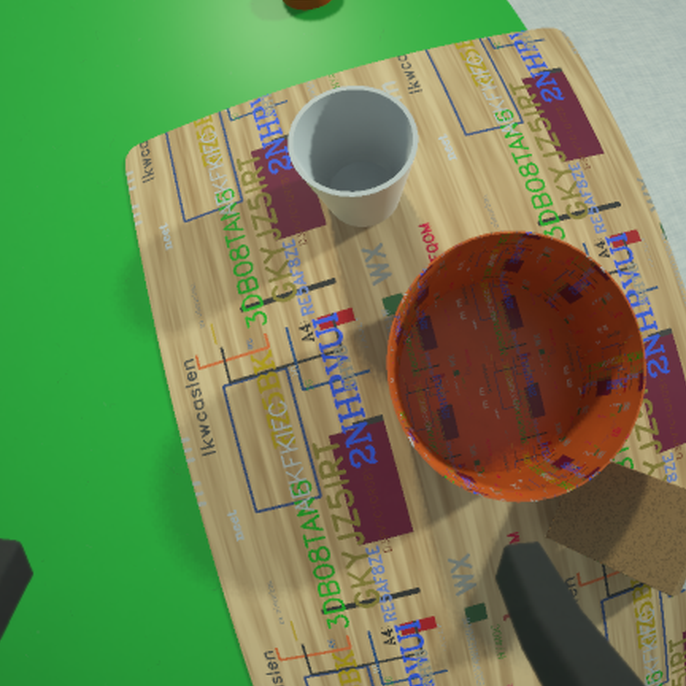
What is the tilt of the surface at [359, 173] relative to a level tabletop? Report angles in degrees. 0
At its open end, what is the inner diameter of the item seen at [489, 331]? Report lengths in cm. 14
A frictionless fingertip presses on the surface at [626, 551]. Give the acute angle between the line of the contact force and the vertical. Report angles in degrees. 42
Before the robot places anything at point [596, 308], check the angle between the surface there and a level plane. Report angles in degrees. 88
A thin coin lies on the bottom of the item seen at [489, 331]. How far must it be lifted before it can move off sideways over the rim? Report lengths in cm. 9
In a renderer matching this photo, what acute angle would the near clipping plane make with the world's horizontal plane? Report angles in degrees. 10
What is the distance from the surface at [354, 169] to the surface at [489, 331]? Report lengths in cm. 15
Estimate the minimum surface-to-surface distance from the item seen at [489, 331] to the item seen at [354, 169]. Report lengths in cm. 5
